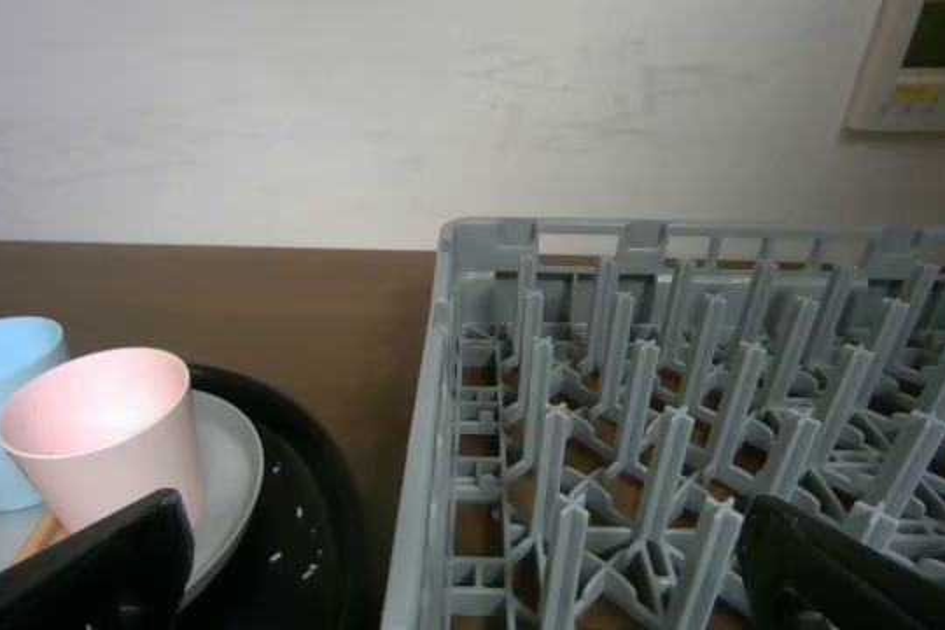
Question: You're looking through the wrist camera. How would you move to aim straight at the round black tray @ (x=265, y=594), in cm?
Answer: left by 8.8 / down by 15.3

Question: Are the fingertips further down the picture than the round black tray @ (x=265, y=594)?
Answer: no

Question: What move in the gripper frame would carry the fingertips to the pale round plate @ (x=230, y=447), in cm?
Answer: left by 13.7 / down by 14.2 / forward by 20.2

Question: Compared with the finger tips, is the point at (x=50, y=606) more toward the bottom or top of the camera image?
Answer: bottom

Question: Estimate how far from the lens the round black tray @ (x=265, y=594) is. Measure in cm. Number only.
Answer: 25.8

